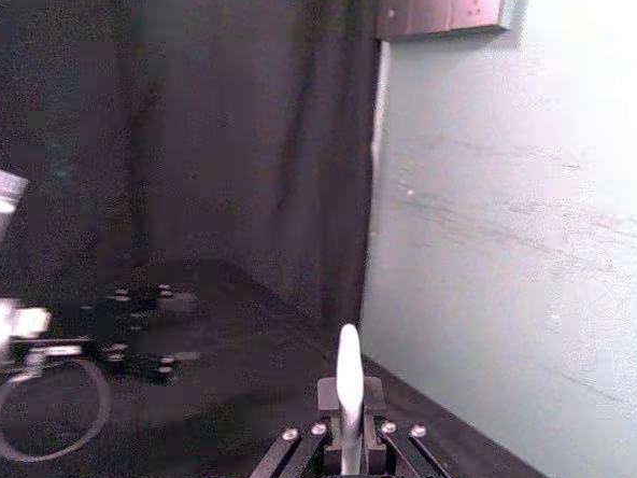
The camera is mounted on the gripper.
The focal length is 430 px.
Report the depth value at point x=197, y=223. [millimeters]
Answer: The camera is 881 millimeters from point x=197, y=223.
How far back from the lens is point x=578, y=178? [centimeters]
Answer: Approximately 62.6 centimeters.
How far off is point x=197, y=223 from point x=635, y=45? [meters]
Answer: About 0.781 meters.
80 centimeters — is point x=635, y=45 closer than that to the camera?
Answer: Yes
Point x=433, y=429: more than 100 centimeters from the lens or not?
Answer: No
